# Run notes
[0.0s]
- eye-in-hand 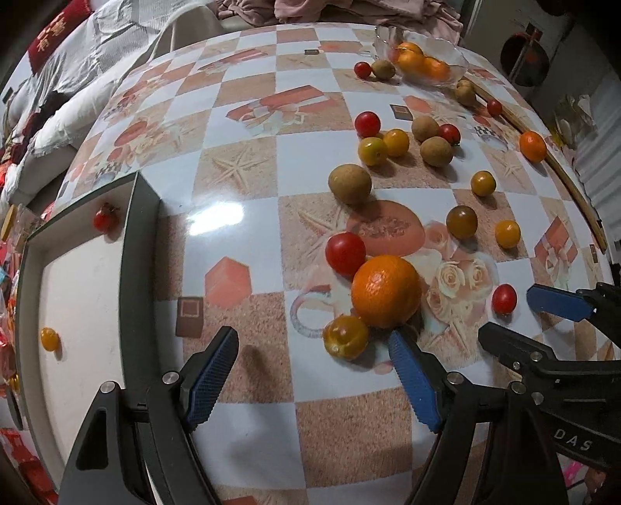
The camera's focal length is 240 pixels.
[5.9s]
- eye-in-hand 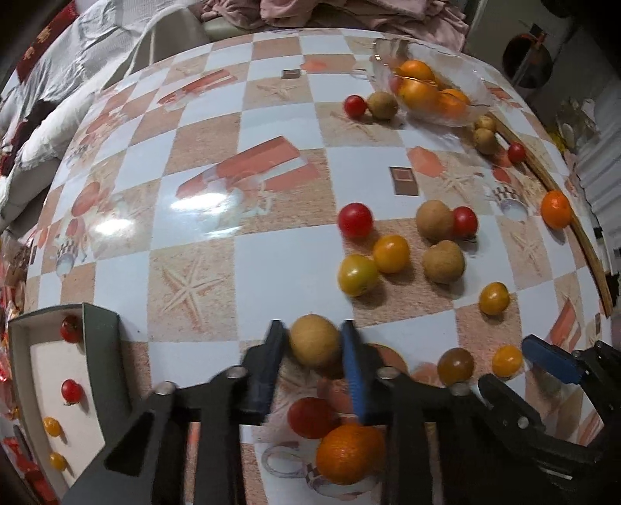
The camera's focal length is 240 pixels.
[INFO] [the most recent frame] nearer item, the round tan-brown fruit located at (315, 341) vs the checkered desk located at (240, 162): the round tan-brown fruit
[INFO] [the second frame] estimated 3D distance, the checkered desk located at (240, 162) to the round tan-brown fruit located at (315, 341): 13.5 cm
